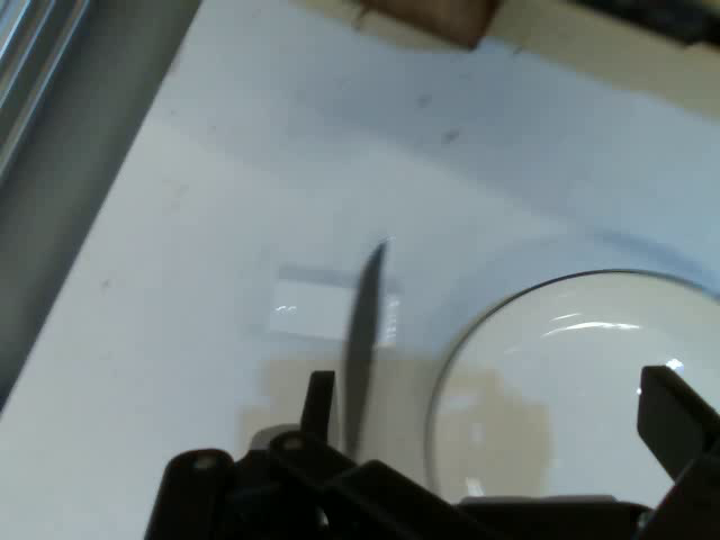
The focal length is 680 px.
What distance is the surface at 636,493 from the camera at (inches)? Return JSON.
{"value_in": 13.5}
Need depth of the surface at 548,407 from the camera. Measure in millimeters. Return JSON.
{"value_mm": 354}
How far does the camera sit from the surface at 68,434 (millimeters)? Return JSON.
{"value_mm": 411}
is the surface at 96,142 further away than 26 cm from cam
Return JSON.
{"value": true}
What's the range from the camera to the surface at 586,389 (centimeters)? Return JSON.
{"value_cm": 35.2}
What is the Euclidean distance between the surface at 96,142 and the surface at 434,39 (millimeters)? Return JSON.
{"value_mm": 221}
